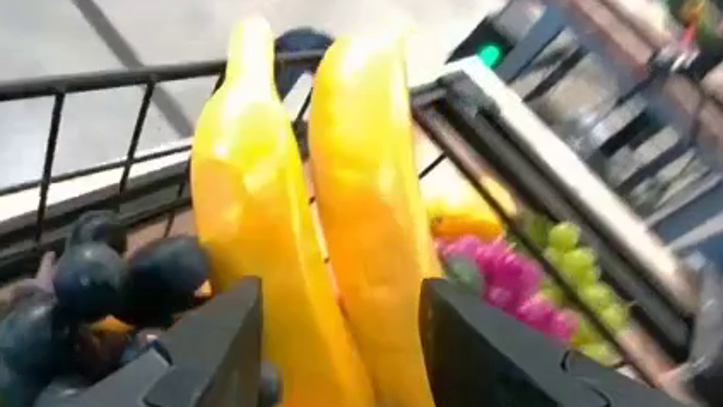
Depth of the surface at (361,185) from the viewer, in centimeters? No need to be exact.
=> 18
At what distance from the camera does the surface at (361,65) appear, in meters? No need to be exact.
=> 0.20
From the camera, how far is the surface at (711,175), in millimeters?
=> 1340
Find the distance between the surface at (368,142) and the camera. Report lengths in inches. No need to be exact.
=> 7
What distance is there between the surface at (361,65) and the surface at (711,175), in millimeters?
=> 1390
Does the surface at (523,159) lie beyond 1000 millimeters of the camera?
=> no
